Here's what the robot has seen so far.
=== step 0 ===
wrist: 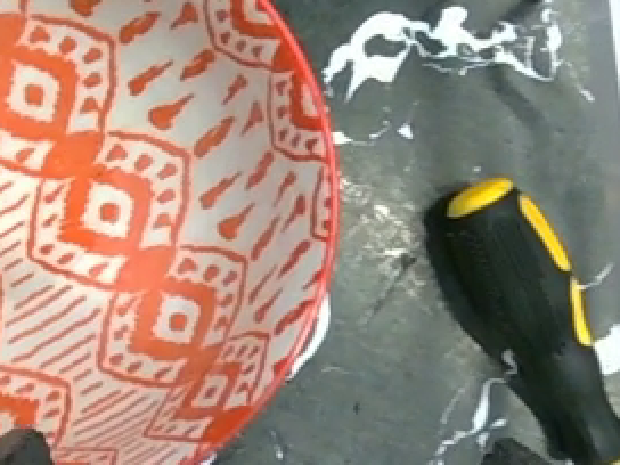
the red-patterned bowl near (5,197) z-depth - 8.7 in
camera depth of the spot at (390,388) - 10.6 in
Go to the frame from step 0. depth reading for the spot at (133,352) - 8.5 in
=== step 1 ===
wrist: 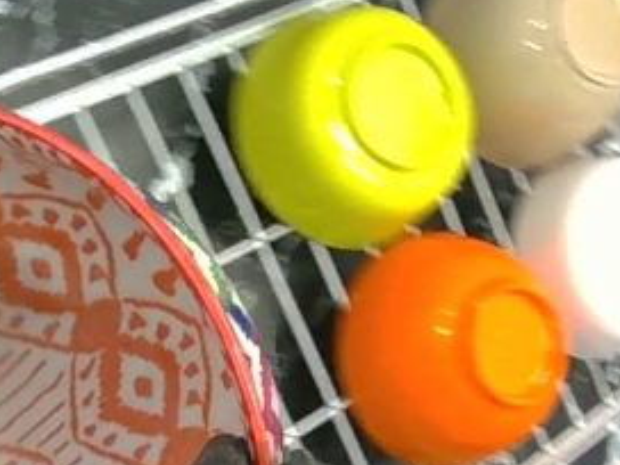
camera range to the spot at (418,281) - 17.5 in
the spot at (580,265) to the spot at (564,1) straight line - 4.9 in
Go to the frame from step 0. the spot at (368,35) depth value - 10.6 in
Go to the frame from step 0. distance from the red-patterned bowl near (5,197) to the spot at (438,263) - 4.6 in
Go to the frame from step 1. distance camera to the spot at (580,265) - 19.2 in
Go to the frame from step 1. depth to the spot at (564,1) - 18.7 in
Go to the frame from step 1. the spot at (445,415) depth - 16.9 in
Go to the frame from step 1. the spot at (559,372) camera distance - 17.8 in
